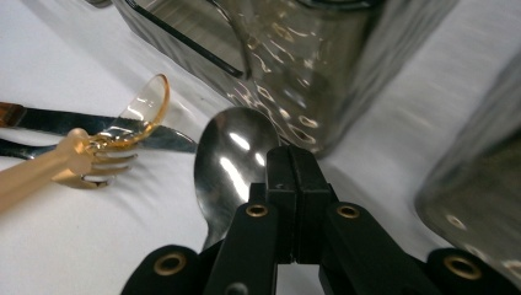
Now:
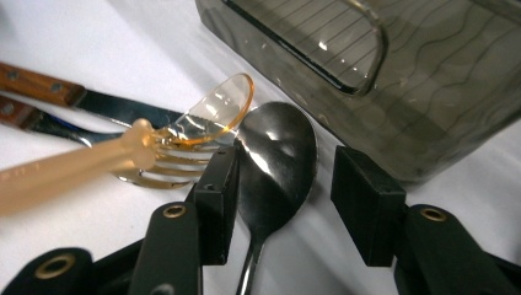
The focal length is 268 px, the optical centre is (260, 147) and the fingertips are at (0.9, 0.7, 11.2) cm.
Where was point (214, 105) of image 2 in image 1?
[139, 108]
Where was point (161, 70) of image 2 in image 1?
[96, 80]
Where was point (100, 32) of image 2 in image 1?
[36, 51]
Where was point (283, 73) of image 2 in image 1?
[199, 67]
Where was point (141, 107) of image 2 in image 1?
[78, 117]
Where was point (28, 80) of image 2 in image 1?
out of view
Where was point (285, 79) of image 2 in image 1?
[203, 72]
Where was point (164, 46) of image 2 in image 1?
[97, 56]
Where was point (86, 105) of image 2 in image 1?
[26, 122]
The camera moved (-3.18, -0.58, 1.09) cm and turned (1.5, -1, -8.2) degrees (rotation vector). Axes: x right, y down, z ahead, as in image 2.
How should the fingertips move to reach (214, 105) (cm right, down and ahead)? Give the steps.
Match in image 1: (139, 108)
Lens distortion: small
With the camera's turn undone = (139, 108) rotated by (-1.5, 1, 8.2) degrees = (151, 99)
Shift in x = 151 - 214 = -63 px
Pixels from centre = 151 - 260 = -109 px
Depth = (focal length * move right - pixels from centre * move ahead) / shift = (268 * (-3.18) - (-109) * 1.09) / (-63) = (-852.24 - (-118.81)) / (-63) = -733.43 / (-63) = 11.6 cm
Right of the camera = (x - centre x) * depth / focal length = (214 - 260) * 11.6 / 268 = -2.0 cm
Down from the camera = (y - centre y) * depth / focal length = (105 - 147) * 11.6 / 268 = -1.8 cm
From the fingertips = (right, down, depth) - fingertips = (-2.0, -1.8, 11.6) - (0.9, 0.7, 11.2) = (-2.9, -2.5, 0.4) cm
Would closing now pinch that exact spot? no
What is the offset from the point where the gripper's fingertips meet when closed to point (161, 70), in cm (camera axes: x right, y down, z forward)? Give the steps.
Match in image 1: (96, 80)
Lens distortion: small
With the camera's turn undone = (96, 80) rotated by (-1.5, 1, 8.2) degrees = (114, 66)
Shift in x = 114 - 161 = -47 px
Pixels from centre = 114 - 260 = -146 px
Depth = (focal length * move right - pixels from centre * move ahead) / shift = (268 * (-3.18) - (-146) * 1.09) / (-47) = (-852.24 - (-159.14)) / (-47) = -693.1 / (-47) = 14.7 cm
Right of the camera = (x - centre x) * depth / focal length = (161 - 260) * 14.7 / 268 = -5.4 cm
Down from the camera = (y - centre y) * depth / focal length = (70 - 147) * 14.7 / 268 = -4.2 cm
From the fingertips = (right, down, depth) - fingertips = (-5.4, -4.2, 14.7) - (0.9, 0.7, 11.2) = (-6.3, -4.9, 3.5) cm
Would closing now pinch that exact spot? no
